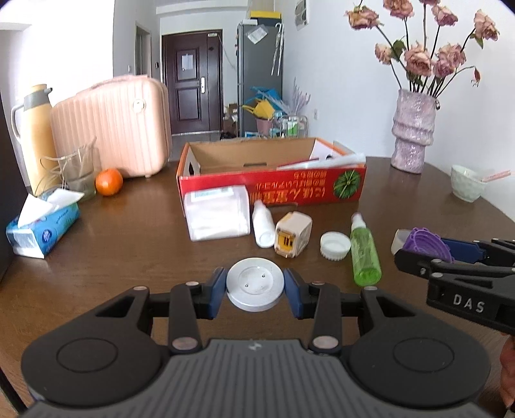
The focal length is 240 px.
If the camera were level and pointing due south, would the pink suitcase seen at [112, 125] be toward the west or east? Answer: east
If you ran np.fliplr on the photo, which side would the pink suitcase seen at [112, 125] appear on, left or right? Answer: right
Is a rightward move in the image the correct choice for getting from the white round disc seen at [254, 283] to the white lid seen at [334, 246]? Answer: yes
